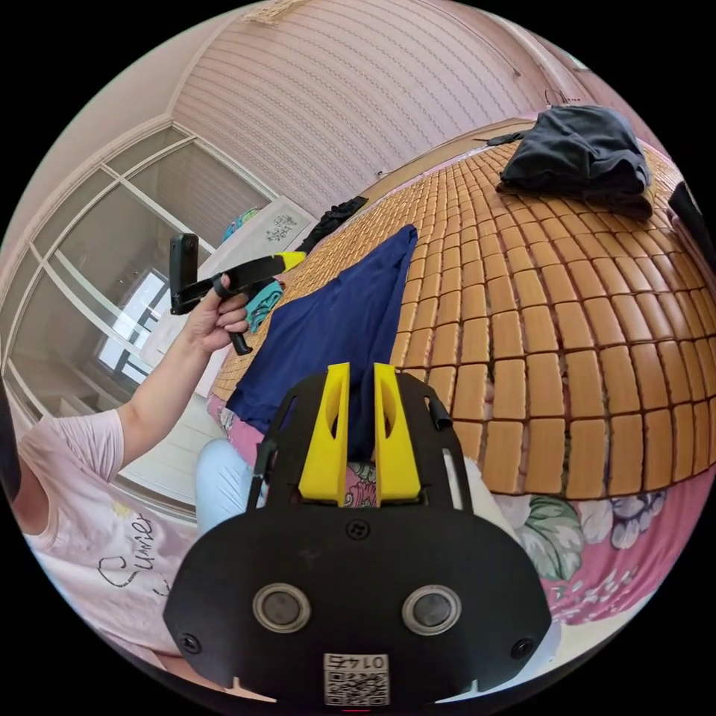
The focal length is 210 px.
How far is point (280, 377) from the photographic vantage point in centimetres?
33.6

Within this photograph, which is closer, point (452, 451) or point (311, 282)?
point (452, 451)

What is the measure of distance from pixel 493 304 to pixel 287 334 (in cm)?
37.8

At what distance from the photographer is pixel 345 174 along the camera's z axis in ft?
4.52

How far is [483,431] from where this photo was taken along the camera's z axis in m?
0.11

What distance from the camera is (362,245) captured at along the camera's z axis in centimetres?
46.7

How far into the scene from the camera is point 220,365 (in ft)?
4.00

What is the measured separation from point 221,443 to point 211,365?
3.102ft

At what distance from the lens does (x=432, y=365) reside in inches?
6.47

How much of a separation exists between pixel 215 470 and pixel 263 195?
7.881ft

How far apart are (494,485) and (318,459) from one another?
0.326 ft

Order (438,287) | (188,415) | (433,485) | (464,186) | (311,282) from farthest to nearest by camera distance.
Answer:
(188,415)
(311,282)
(464,186)
(438,287)
(433,485)

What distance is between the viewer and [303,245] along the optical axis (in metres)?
1.15

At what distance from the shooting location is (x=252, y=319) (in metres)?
0.83

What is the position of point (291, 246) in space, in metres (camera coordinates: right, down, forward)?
(-0.594, -1.024, 1.636)

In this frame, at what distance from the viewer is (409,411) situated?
0.276 feet

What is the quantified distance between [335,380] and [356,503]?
0.11 meters

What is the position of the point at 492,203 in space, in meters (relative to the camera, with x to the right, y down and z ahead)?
(0.192, -0.226, 0.211)

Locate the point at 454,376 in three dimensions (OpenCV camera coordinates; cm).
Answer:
(7.1, 1.0, 14.6)

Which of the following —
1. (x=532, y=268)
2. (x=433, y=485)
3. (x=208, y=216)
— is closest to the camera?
(x=433, y=485)

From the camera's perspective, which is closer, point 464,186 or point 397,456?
point 397,456

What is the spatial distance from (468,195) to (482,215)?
0.12 m

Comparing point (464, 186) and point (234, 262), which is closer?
point (464, 186)
